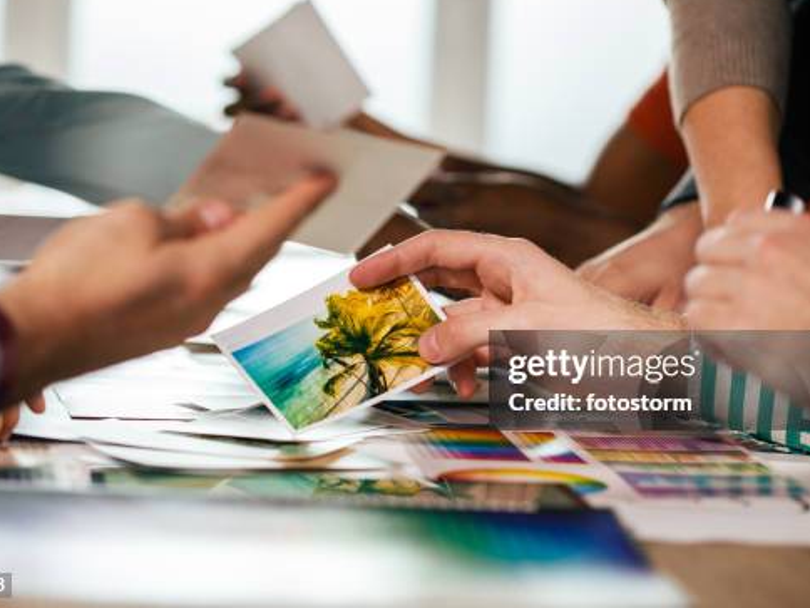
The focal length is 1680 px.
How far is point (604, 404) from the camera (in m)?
0.987
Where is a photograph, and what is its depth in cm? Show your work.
Location: (333, 349)
Opposite edges: (241, 372), (442, 319)
Apparent size = √((442 − 241)² + (372 − 319)²) = 208 px
Real size ≈ 12.0 cm
Depth = focal length × real size / apparent size = 1680 × 12.0 / 208 = 96.9 cm
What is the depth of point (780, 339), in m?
0.844
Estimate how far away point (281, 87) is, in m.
0.801
